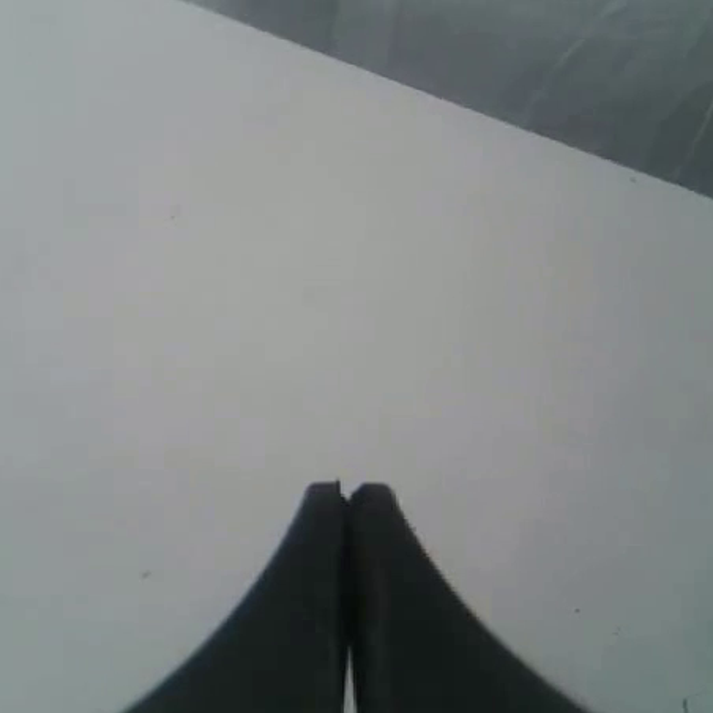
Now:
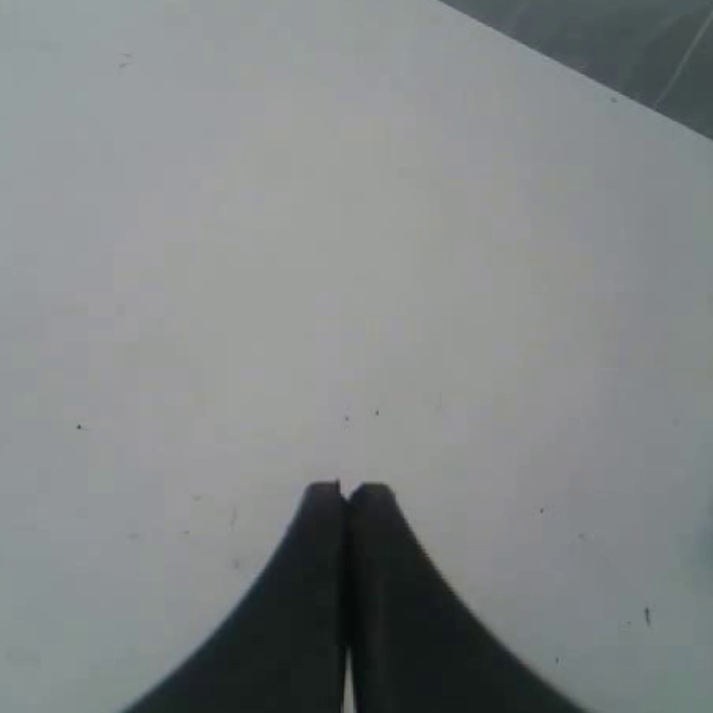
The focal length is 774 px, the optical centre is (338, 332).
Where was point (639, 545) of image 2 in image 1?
[674, 634]
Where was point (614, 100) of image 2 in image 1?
[631, 178]
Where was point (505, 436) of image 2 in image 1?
[536, 534]
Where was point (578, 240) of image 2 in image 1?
[600, 328]
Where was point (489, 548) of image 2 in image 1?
[526, 649]
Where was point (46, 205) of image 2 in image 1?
[109, 355]
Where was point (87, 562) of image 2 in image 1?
hidden
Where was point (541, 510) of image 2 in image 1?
[575, 606]
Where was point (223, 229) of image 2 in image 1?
[263, 358]
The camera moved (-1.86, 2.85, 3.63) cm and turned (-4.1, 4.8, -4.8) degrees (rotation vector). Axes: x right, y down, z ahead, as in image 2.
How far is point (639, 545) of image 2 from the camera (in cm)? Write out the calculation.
Match in image 1: (674, 634)
Lens distortion: small
With the camera's turn undone = (674, 634) rotated by (4.1, -4.8, 4.8) degrees = (570, 587)
Parallax in x = 570 - 639 = -69 px
Pixels from centre = 570 - 338 = 232 px
Depth = (focal length * move right - pixels from centre * move ahead) / parallax = (774 * (-1.86) - 232 * 3.63) / (-69) = (-1439.64 - 842.16) / (-69) = -2281.8 / (-69) = 33.1 cm
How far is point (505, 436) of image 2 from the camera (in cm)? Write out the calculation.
Match in image 1: (536, 534)
Lens distortion: small
With the camera's turn undone = (536, 534) rotated by (4.1, -4.8, 4.8) degrees = (451, 486)
Parallax in x = 451 - 505 = -54 px
Pixels from centre = 451 - 338 = 113 px
Depth = (focal length * move right - pixels from centre * move ahead) / parallax = (774 * (-1.86) - 113 * 3.63) / (-54) = (-1439.64 - 410.19) / (-54) = -1849.83 / (-54) = 34.3 cm
